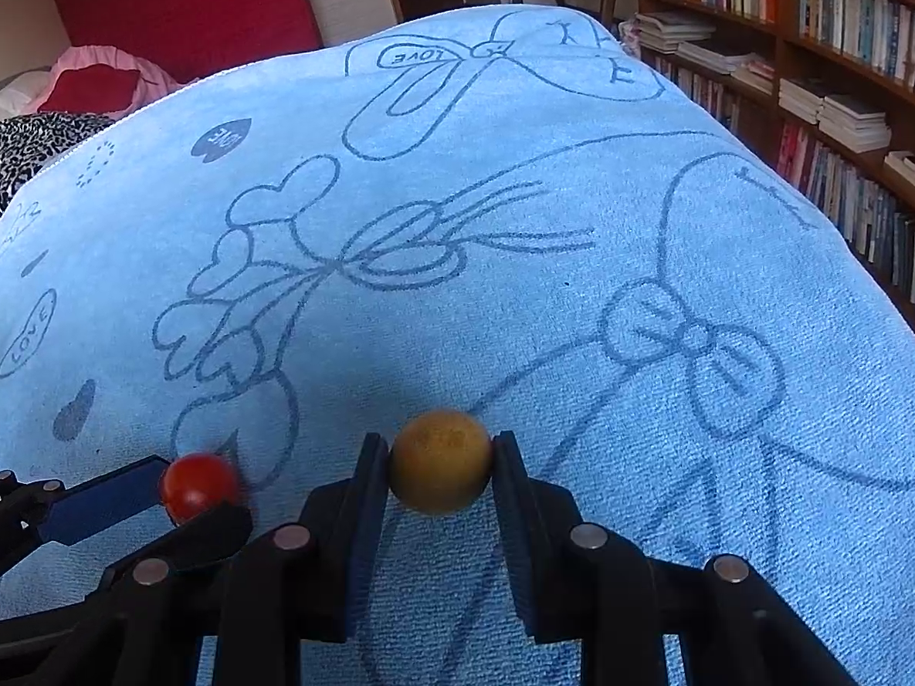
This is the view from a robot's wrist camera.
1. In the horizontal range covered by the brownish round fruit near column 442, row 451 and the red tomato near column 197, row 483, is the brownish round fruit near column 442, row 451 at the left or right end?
Right.
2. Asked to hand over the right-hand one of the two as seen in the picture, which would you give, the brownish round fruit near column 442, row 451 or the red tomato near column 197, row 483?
The brownish round fruit.
